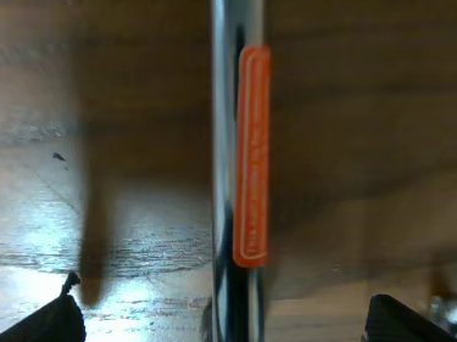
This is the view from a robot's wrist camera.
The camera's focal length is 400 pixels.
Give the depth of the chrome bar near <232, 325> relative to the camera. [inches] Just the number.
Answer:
3
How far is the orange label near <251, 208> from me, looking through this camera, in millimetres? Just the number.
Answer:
63
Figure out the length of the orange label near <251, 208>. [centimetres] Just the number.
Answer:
3
